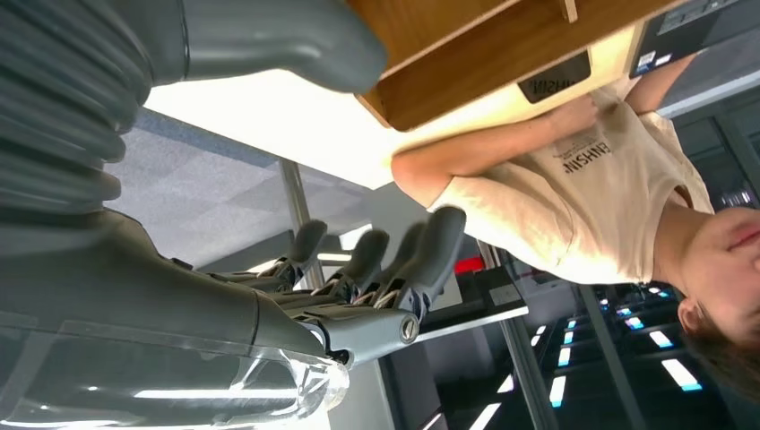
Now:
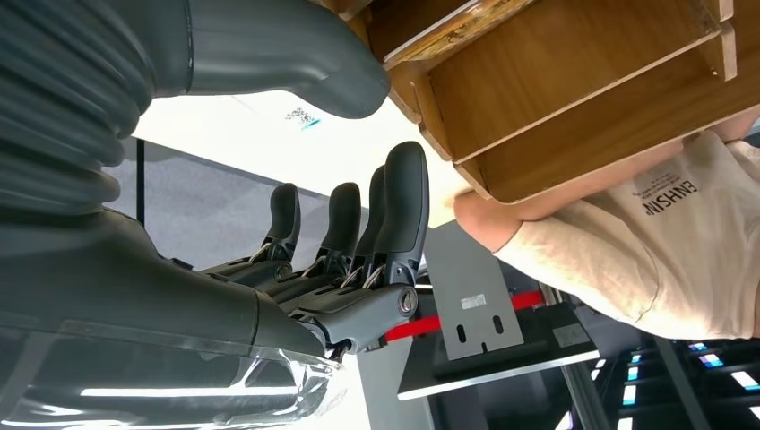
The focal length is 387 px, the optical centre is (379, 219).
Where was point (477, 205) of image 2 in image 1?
[411, 161]
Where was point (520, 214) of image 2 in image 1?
[450, 169]
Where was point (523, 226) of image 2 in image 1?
[454, 180]
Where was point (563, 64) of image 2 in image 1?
[443, 0]
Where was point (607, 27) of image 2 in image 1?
out of view
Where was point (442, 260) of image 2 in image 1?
[389, 226]
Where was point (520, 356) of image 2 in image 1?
[458, 315]
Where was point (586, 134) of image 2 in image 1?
[468, 68]
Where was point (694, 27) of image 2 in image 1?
out of view
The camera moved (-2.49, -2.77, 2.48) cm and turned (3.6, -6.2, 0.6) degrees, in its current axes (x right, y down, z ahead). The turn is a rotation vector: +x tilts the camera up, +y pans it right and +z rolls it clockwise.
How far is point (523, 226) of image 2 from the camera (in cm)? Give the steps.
In image 1: (454, 180)
Lens distortion: small
Without the rotation = (454, 180) rotated by (-3.6, 6.2, -0.6) degrees = (498, 203)
Parallax in x = 498 - 523 = -25 px
Pixels from centre = 498 - 379 = 119 px
Depth = (focal length * move right - pixels from centre * move ahead) / parallax = (387 * (-2.49) - 119 * 2.48) / (-25) = (-963.63 - 295.12) / (-25) = -1258.75 / (-25) = 50.4 cm
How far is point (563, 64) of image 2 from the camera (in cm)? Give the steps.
In image 1: (443, 0)
Lens distortion: small
Without the rotation = (443, 0) rotated by (-3.6, 6.2, -0.6) degrees = (482, 26)
Parallax in x = 482 - 563 = -81 px
Pixels from centre = 482 - 379 = 103 px
Depth = (focal length * move right - pixels from centre * move ahead) / parallax = (387 * (-2.49) - 103 * 2.48) / (-81) = (-963.63 - 255.44) / (-81) = -1219.07 / (-81) = 15.1 cm
